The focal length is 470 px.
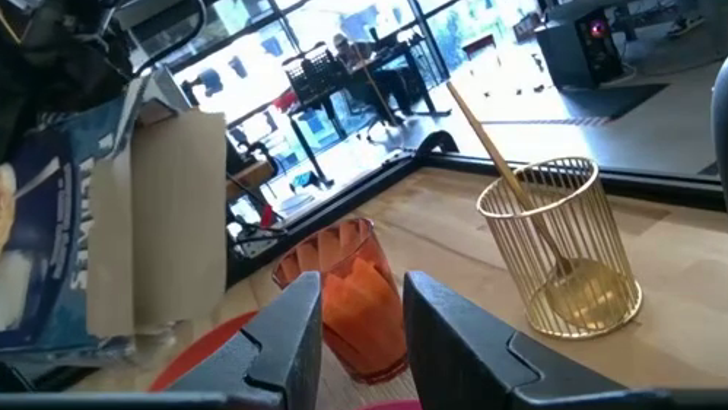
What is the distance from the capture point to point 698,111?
2378 mm

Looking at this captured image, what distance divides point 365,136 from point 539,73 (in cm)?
140.0

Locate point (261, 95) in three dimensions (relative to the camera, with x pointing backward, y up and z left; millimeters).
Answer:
(-3560, 827, 781)

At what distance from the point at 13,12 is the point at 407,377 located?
0.449 meters

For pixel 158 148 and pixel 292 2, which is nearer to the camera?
pixel 158 148

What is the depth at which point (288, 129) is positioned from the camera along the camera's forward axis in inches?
137.86

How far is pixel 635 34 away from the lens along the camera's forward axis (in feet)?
11.716

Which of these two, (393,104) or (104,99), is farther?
(393,104)

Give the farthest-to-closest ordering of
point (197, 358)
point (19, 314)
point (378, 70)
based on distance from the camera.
point (378, 70) > point (197, 358) > point (19, 314)

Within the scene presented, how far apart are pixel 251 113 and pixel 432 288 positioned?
3549 mm

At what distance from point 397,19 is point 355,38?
1.212 ft

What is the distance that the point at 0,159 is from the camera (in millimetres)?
372

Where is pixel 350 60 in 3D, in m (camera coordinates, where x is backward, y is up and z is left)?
(-3.615, 1.088, 0.110)

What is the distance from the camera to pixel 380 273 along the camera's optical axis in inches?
14.99

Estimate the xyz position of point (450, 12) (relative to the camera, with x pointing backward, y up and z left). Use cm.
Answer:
(-380.7, 149.9, -65.8)

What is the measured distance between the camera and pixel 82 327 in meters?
0.311

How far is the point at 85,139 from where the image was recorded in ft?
1.145

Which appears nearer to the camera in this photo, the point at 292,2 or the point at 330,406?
the point at 330,406

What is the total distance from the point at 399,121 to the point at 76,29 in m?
3.347

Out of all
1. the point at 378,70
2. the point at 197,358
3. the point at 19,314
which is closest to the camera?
the point at 19,314

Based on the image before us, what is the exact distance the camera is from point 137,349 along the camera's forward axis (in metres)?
0.325

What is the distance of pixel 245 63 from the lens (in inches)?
139.71

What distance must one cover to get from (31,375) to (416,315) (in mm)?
859
